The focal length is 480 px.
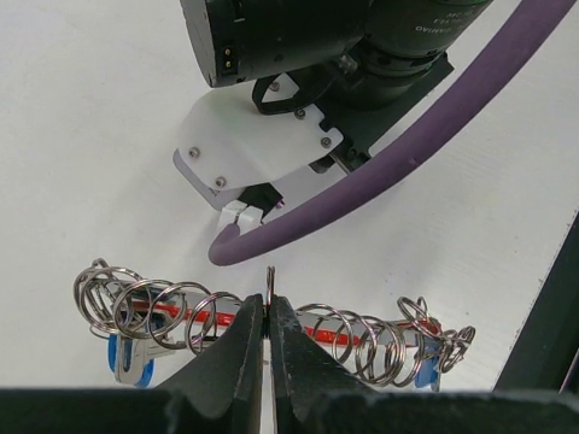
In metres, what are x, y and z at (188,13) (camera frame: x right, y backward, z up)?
(-0.033, -0.159, 0.067)

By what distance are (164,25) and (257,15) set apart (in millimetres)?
311

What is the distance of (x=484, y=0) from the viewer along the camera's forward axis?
0.554 feet

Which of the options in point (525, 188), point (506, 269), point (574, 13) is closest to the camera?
point (506, 269)

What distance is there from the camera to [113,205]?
1.143 ft

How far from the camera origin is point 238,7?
14.3 centimetres

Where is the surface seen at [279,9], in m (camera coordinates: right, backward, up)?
(-0.003, -0.148, 0.063)

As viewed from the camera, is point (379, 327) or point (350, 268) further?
point (350, 268)

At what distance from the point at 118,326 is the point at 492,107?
1.003ft

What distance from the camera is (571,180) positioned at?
325 millimetres

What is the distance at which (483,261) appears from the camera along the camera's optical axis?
1.003 feet

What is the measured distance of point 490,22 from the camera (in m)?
0.388

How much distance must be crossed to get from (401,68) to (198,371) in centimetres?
16.5

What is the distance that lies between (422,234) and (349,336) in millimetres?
168

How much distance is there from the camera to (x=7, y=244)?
34.3 centimetres

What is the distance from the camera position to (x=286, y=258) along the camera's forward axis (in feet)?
1.043

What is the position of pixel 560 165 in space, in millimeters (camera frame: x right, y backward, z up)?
(184, -330, 35)

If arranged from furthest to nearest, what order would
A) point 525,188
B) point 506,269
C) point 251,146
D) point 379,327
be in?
point 525,188 > point 506,269 > point 251,146 > point 379,327

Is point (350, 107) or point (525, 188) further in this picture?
point (525, 188)

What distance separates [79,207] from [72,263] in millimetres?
44

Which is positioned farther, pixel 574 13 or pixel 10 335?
pixel 574 13

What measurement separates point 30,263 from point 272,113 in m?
0.224

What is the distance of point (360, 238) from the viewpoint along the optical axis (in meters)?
0.320
